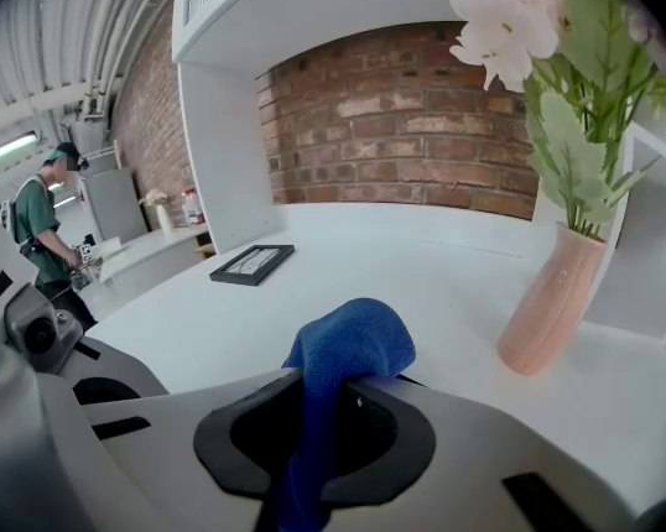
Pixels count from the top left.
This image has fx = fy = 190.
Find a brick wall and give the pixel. (410, 136)
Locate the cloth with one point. (349, 345)
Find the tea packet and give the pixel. not found
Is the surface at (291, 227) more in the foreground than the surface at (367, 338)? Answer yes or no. no
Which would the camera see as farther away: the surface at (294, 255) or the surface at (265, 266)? the surface at (294, 255)
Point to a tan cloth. no tan cloth visible
